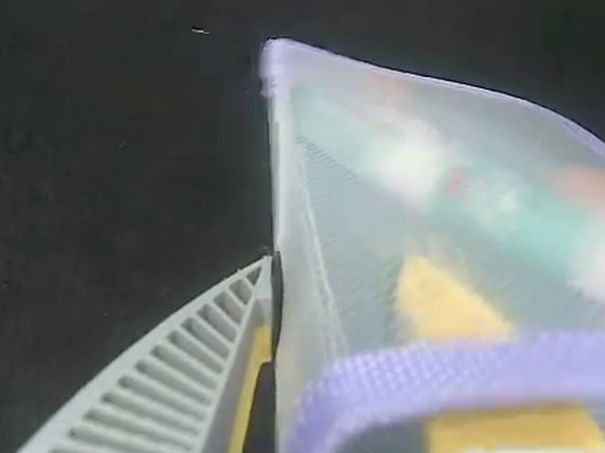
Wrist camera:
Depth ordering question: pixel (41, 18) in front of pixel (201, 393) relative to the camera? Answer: no
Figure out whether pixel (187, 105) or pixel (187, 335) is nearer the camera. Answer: pixel (187, 335)
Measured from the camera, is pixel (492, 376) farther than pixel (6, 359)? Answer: no
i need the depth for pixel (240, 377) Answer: about 10.5 cm
